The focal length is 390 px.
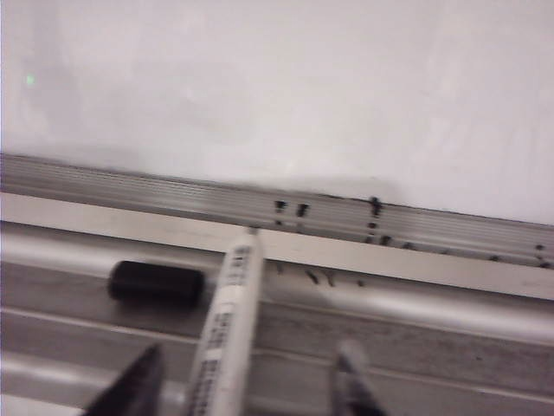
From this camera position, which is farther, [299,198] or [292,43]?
[299,198]

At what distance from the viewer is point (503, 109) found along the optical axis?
13.7cm

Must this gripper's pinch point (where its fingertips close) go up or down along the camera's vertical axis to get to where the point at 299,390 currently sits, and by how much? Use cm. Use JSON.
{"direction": "down", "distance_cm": 2.3}

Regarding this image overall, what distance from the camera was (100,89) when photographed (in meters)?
0.15

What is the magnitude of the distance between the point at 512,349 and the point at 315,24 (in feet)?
0.46

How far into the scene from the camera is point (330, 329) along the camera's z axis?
152mm

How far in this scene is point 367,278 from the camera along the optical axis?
0.551 ft

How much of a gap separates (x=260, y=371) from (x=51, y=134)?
12.8cm

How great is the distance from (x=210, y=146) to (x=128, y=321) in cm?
7.4

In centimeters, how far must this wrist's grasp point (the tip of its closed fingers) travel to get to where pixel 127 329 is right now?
6.8

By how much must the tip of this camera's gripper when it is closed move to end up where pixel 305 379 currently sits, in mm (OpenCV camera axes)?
(17, 21, 37)

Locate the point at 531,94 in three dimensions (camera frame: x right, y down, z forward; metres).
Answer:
(0.084, -0.038, 0.133)

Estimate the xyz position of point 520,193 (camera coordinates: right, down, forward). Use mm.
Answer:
(92, -5, 153)

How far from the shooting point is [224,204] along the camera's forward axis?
0.17m

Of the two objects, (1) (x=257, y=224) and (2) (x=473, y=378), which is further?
(1) (x=257, y=224)

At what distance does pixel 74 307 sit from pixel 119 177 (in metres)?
0.06

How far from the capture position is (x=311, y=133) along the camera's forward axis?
15.1cm

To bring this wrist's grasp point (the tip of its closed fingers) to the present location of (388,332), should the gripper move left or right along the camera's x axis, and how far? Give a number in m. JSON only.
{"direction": "right", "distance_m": 0.050}

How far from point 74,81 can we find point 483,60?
14.8 cm

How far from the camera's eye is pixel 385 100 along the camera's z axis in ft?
0.46

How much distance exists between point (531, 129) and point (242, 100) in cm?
10.3

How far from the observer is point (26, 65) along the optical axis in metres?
0.15

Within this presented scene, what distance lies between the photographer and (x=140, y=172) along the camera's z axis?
17.1cm

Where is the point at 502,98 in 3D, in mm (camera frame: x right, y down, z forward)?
(75, -37, 135)

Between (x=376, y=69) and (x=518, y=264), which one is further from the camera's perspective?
(x=518, y=264)
